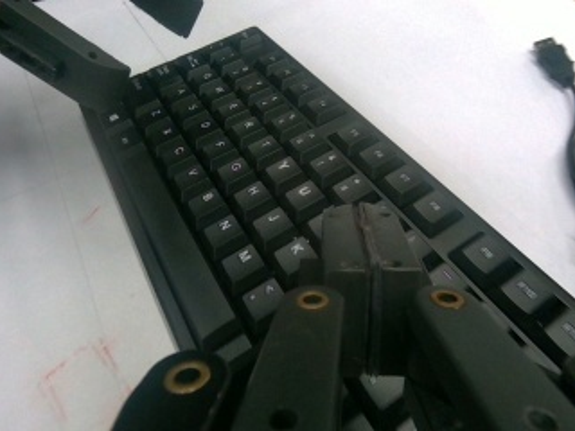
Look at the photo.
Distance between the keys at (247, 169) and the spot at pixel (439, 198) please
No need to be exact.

~88 mm

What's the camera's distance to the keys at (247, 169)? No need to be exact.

It's about 187 mm away.

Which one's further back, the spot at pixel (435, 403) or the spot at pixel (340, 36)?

The spot at pixel (340, 36) is more distant.

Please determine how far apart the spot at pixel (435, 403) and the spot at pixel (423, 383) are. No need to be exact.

The distance is about 6 mm.

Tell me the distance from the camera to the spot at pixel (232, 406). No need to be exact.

Around 58 mm.

